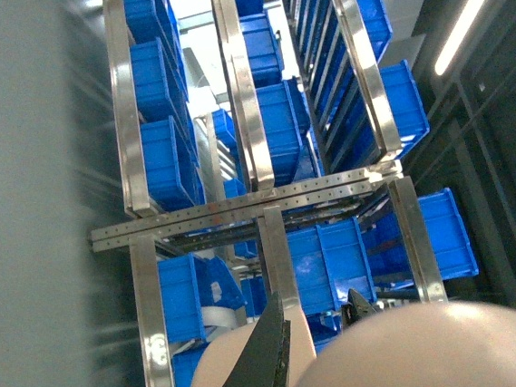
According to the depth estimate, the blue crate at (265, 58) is 6 feet from the camera.
